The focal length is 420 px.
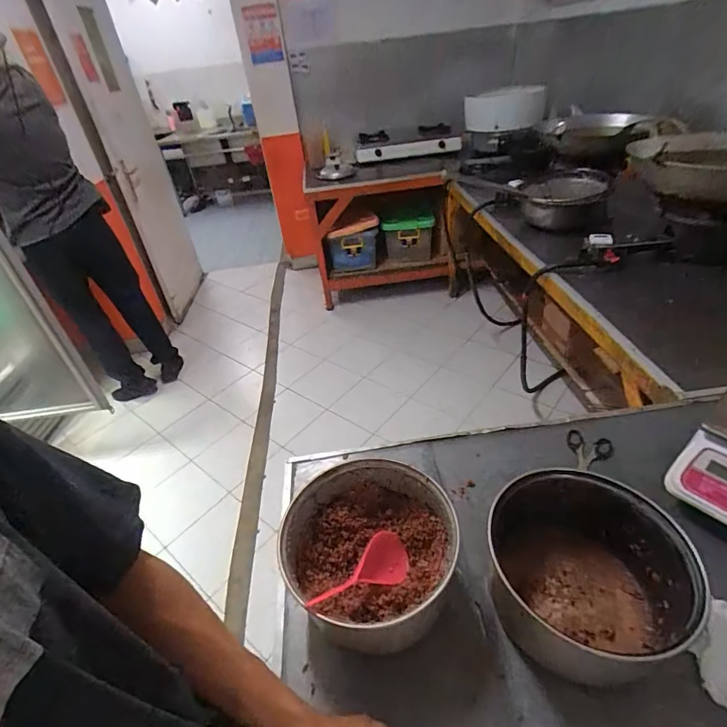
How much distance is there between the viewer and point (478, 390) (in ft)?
6.68

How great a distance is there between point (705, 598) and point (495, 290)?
6.960 ft

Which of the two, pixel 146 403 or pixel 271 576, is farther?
pixel 146 403

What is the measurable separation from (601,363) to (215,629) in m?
1.69

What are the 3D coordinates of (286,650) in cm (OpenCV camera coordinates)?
(-10.4, 38.5, 56.2)

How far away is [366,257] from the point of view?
270.8 centimetres

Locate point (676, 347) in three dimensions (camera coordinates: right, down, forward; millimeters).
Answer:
(1006, -51, 1345)

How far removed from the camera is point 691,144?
4.424ft

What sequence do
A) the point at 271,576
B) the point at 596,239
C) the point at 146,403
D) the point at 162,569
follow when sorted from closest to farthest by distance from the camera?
the point at 162,569 < the point at 596,239 < the point at 271,576 < the point at 146,403

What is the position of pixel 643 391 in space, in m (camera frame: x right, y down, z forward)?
(0.648, 0.065, 0.970)

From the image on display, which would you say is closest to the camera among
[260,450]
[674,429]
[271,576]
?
[674,429]

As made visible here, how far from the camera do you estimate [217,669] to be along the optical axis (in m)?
0.39

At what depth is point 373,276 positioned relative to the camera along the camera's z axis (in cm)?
273.2

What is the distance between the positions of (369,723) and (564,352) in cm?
167.6

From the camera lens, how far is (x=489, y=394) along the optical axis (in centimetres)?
201.7

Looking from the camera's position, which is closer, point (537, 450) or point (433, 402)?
point (537, 450)

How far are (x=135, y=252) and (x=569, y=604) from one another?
109.66 inches

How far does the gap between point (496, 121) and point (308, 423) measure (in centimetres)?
188.5

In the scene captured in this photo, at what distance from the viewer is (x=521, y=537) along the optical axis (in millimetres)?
629

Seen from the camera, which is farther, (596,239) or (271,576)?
(271,576)

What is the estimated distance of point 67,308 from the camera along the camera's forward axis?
207.7 cm

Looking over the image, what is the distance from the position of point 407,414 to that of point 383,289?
3.309ft

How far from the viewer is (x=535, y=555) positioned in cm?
61.3
